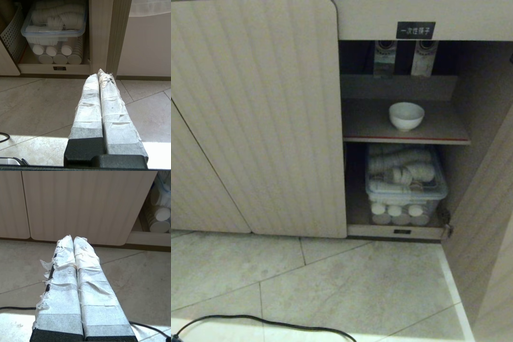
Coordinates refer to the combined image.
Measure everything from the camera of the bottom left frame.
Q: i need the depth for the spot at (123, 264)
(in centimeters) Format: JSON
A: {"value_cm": 93.3}
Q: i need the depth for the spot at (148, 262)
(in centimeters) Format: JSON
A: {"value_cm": 96.0}
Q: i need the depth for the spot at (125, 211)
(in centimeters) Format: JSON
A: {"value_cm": 76.4}
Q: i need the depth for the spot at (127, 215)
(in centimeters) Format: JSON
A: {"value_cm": 77.9}
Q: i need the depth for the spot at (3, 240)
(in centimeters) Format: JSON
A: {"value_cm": 92.8}
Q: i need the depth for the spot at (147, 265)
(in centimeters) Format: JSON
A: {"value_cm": 95.0}
